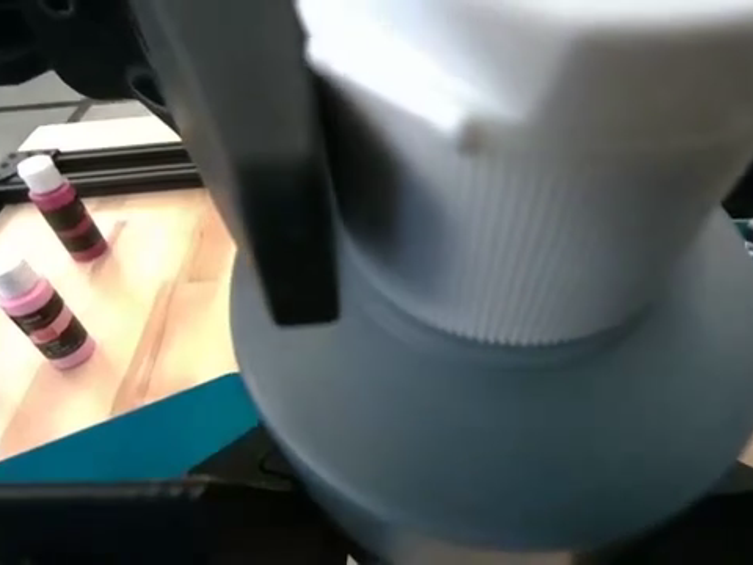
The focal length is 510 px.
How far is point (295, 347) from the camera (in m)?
0.062
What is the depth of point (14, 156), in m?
0.592
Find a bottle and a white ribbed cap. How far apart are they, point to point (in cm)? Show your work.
Bottle: pixel (57, 201), depth ≈ 44.0 cm
White ribbed cap: pixel (40, 173), depth ≈ 42.8 cm
Difference across the image ≈ 2.3 cm
Depth difference = 44.0 − 42.8 = 1.2 cm
Distance = √(difference across the image² + depth difference²) = √(2.3² + 1.2²) = 2.6 cm
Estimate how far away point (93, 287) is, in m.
0.458
